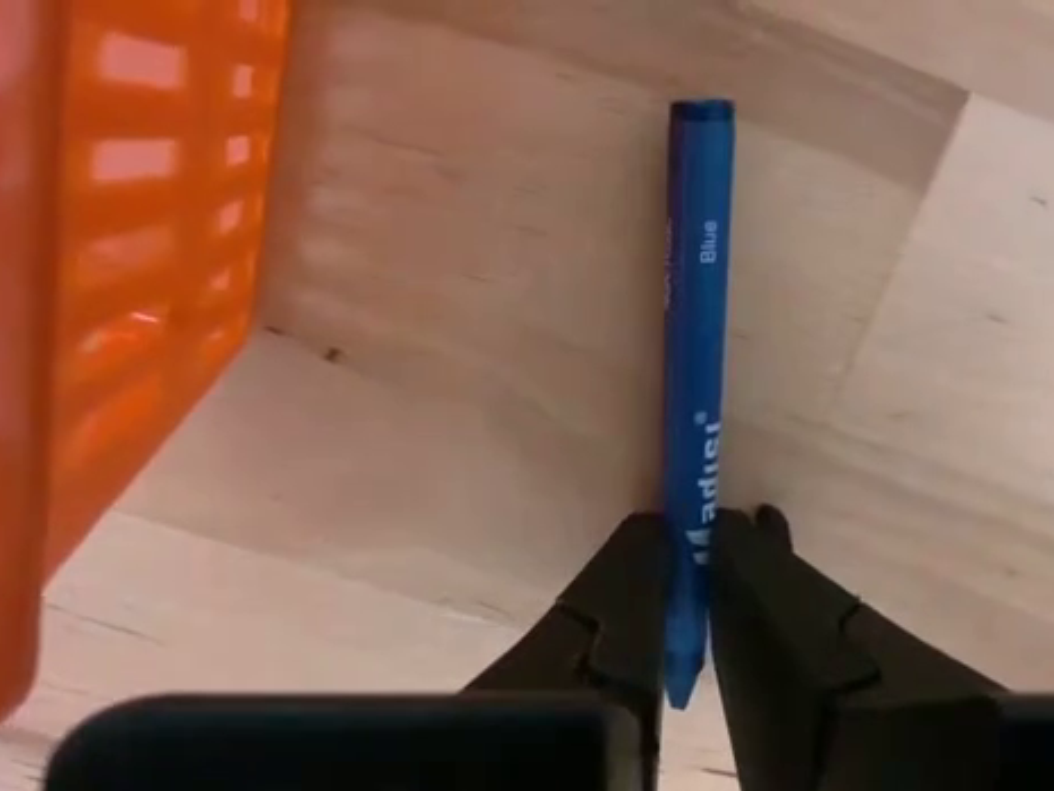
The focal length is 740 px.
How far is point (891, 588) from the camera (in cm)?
11.1
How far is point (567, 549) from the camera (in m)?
0.108
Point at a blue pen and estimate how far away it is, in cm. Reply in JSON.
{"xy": [701, 128], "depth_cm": 8.0}
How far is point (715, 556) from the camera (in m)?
0.095
